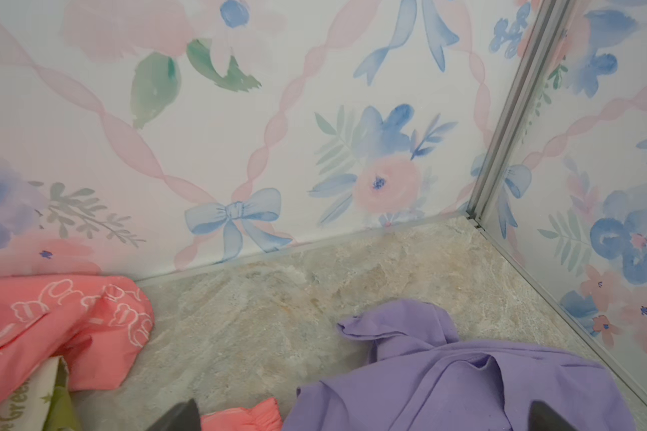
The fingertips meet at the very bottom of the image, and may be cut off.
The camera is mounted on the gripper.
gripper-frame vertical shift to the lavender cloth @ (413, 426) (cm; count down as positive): 24
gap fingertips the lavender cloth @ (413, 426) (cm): 29
